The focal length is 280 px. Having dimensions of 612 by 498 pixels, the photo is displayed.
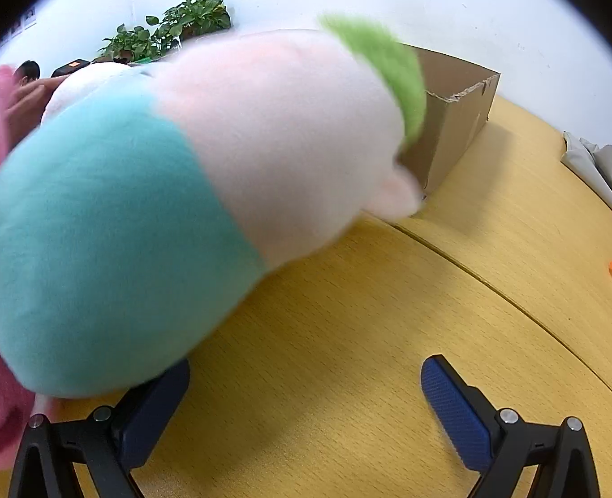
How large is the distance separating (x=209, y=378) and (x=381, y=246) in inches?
4.35

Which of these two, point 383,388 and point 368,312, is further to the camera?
point 368,312

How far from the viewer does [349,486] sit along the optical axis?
0.075m

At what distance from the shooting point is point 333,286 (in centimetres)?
13.6

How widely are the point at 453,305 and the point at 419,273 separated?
2.5cm

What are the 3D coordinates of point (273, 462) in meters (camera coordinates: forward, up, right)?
(0.083, -0.082, -0.013)

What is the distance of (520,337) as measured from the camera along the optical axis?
10.5 centimetres

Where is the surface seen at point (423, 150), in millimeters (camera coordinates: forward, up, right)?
(150, 61, 71)

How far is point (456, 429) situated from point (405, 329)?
0.054 meters

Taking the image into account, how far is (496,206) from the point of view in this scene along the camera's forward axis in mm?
176

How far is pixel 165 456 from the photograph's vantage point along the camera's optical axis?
81 millimetres

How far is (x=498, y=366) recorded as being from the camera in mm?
96

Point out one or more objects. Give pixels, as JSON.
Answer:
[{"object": "grey bag", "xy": [607, 170]}]

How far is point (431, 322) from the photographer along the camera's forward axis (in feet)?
0.376

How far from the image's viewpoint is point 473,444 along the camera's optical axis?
55 mm

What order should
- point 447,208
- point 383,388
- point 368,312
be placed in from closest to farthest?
point 383,388
point 368,312
point 447,208

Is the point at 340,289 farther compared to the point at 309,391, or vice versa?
the point at 340,289

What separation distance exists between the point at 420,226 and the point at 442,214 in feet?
0.080
